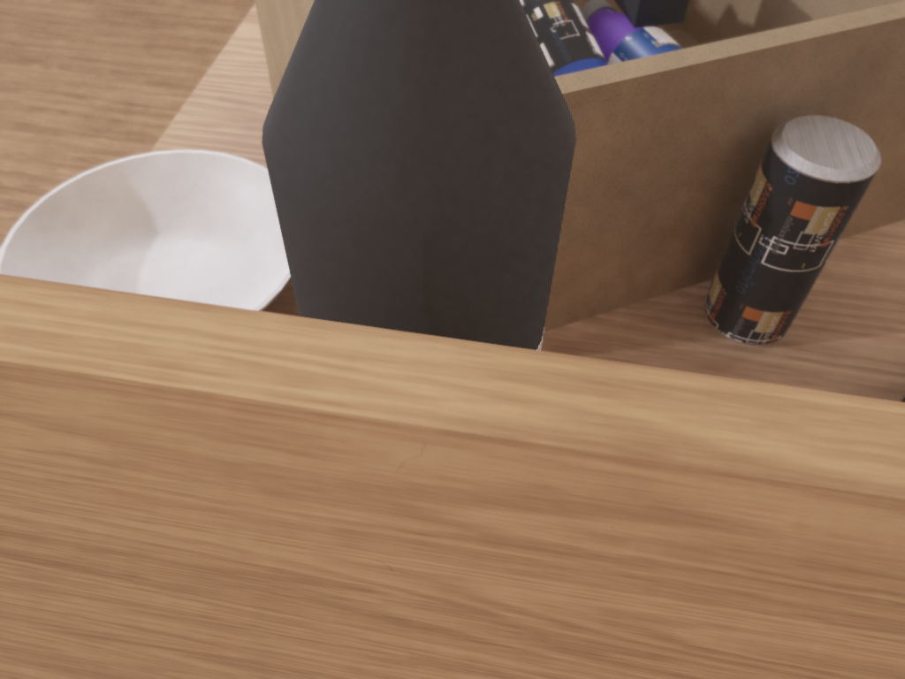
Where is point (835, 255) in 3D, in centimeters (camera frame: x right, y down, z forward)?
(26.4, -5.8, 51.6)

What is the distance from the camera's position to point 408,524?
0.521 ft

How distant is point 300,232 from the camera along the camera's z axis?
0.201 metres

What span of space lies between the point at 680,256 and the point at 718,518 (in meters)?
0.353

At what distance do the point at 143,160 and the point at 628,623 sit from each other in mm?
458

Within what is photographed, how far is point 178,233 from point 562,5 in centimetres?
30.2

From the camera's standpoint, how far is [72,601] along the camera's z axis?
247 millimetres

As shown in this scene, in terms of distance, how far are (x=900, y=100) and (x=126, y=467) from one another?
0.460m

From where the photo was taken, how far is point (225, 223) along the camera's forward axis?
514 millimetres

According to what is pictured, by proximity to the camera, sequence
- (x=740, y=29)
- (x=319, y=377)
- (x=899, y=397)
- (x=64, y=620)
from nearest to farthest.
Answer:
1. (x=319, y=377)
2. (x=64, y=620)
3. (x=899, y=397)
4. (x=740, y=29)

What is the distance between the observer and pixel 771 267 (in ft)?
1.347

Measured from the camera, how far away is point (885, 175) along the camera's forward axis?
1.600ft

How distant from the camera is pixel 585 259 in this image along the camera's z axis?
1.410 ft

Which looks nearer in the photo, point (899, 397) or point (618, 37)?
point (899, 397)

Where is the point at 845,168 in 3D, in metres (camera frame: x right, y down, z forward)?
(0.190, -0.083, 0.361)

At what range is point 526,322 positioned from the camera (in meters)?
0.233

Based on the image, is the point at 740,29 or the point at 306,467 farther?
the point at 740,29
